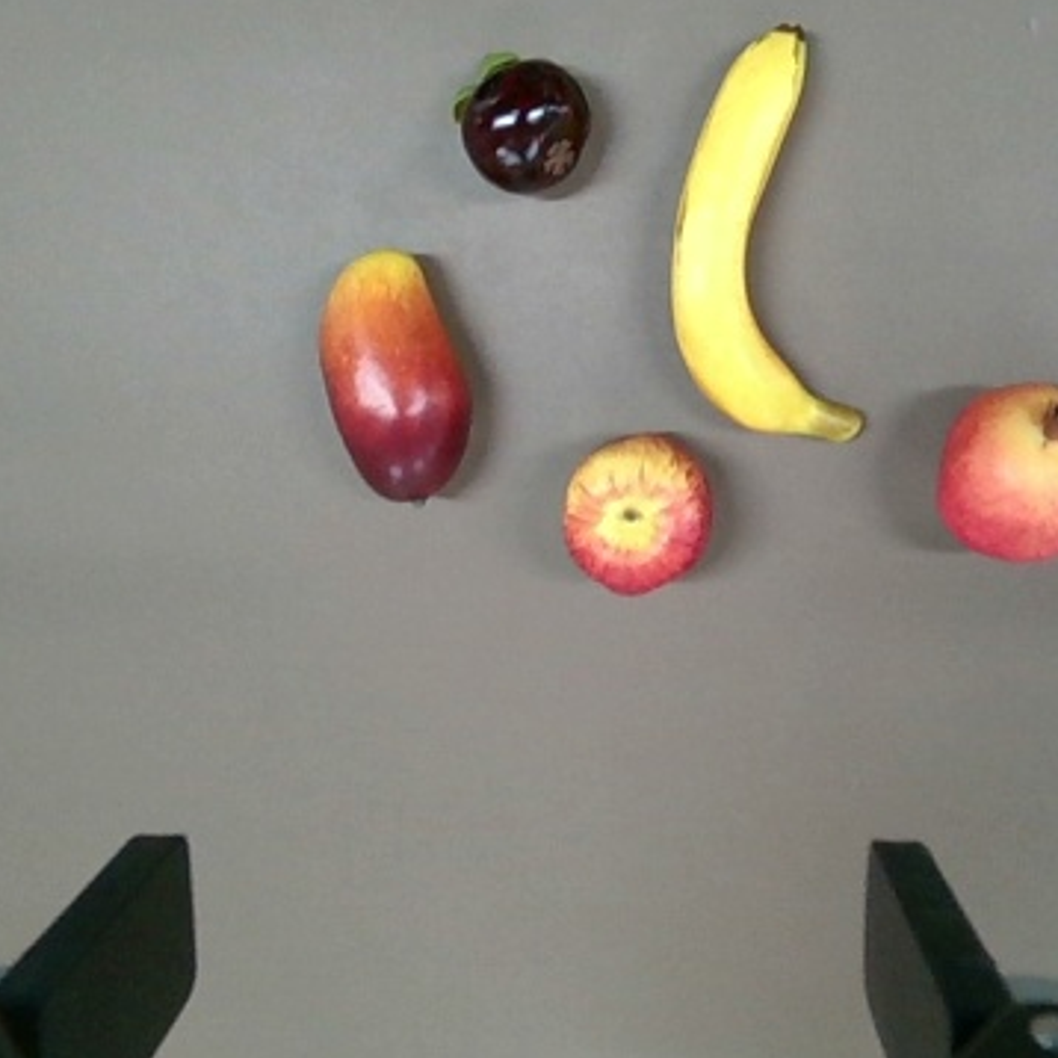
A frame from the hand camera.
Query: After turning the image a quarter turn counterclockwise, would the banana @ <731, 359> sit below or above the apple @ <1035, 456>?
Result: below
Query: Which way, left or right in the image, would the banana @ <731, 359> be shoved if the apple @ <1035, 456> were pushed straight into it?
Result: left
